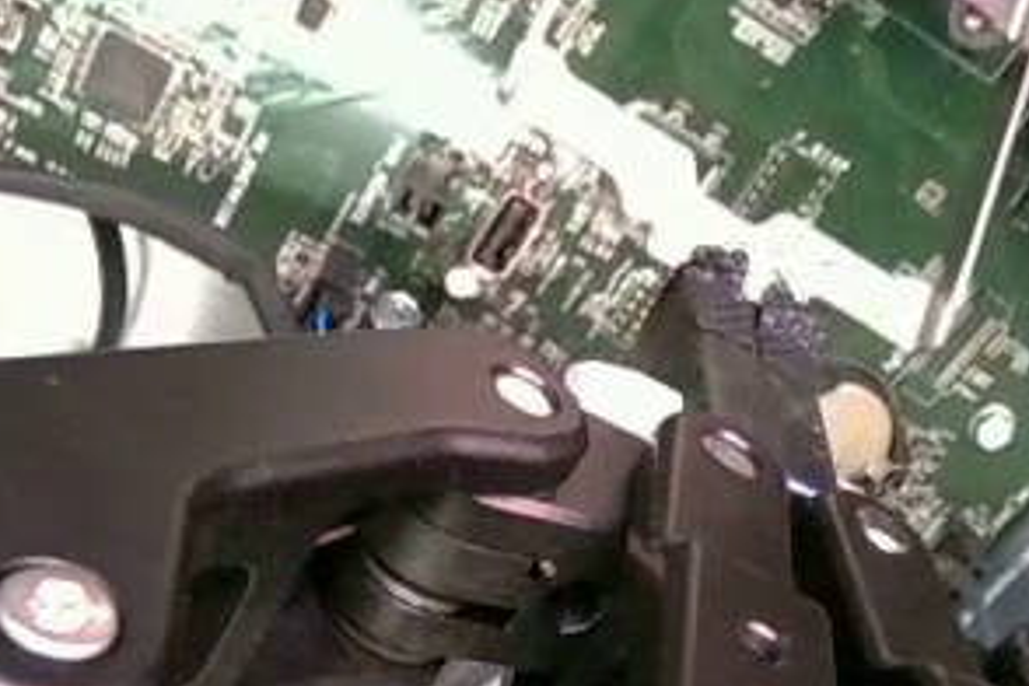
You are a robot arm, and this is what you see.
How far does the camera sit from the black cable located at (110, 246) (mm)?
222mm
